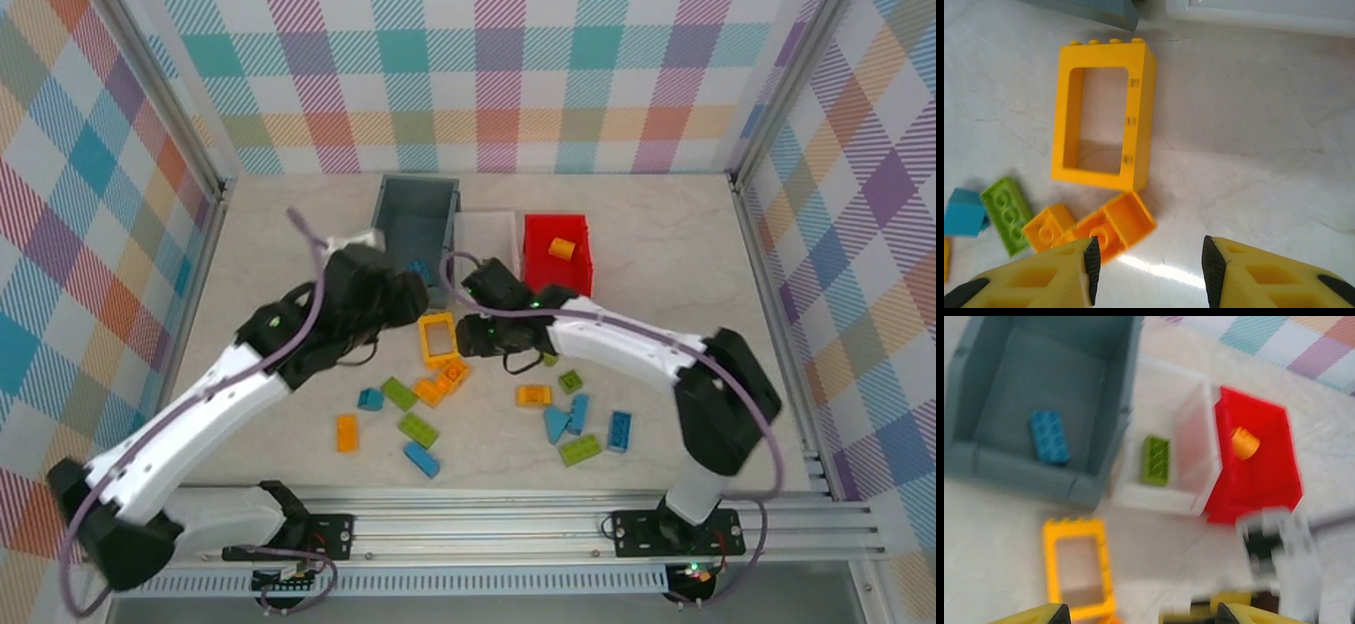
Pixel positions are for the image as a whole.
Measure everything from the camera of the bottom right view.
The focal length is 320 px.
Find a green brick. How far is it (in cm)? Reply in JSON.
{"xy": [1156, 459], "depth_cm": 41.5}
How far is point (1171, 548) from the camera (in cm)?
40.3
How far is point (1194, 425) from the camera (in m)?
0.42
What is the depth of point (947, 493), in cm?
32.0
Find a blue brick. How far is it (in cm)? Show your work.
Location: (1050, 437)
Endpoints: (1034, 443), (1065, 434)
Apparent size = sqrt((1065 - 1034)^2 + (443 - 434)^2) = 32 px
True size: about 3.6 cm
Distance from the camera = focal length * true size / apparent size = 320 * 3.6 / 32 = 36.0 cm
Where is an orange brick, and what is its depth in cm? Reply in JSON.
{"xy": [1244, 442], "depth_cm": 47.8}
